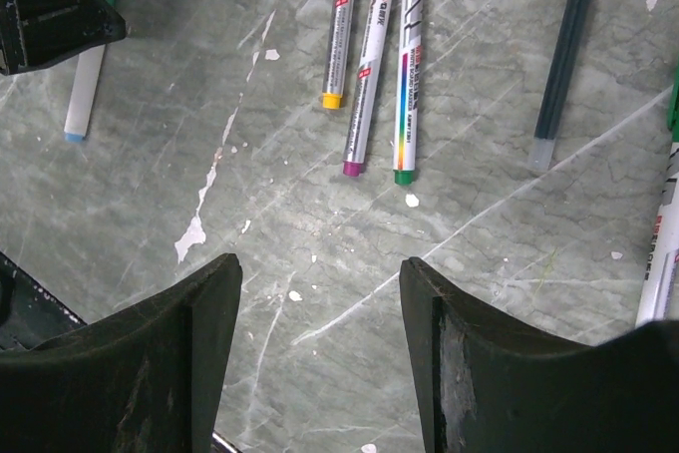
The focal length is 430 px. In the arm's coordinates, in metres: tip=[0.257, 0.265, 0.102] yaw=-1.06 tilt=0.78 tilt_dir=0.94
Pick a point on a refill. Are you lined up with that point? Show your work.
Refill: pixel (560, 69)
Spot straight below the gripper: (392, 218)
Error right in the picture: about 0.076 m
Error up in the picture: about 0.073 m
Picture right, in the arm's axes = (cos(yaw), sin(yaw)) = (cos(-1.06), sin(-1.06)) = (0.489, -0.872)
Picture up, in the arm's axes = (-sin(yaw), cos(yaw)) = (0.872, 0.489)
Move = error right * picture right + error up * picture up = 0.076 * (0.489, -0.872) + 0.073 * (0.872, 0.489) = (0.101, -0.031) m
Target = tip + move = (0.257, 0.265) + (0.101, -0.031) = (0.358, 0.234) m
Length of the move = sqrt(0.101^2 + (-0.031)^2) = 0.106 m
Lined up (within 0.02 m)? 0.106 >= 0.02, so no
